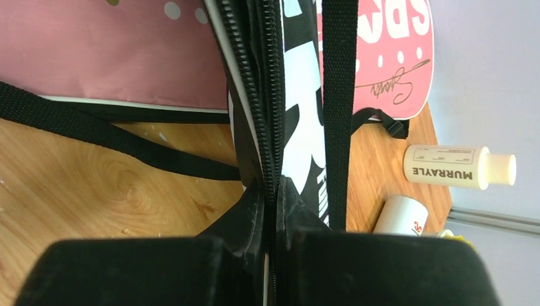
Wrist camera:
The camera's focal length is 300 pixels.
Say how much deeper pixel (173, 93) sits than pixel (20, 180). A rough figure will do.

The extra depth of pixel (173, 93) over pixel (20, 180) is 4 centimetres.

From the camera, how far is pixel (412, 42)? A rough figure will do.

The distance between the lens and pixel (412, 42) is 48 centimetres.

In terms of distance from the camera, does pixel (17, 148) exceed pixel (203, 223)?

no

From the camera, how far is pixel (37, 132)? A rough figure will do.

From the lens, pixel (37, 132) is about 18 centimetres away.

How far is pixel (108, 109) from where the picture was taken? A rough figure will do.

The distance from the camera to pixel (108, 109) is 19 centimetres.

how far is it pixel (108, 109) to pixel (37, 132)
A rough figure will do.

A straight line from pixel (108, 109) to pixel (37, 132) would be 4 centimetres long.

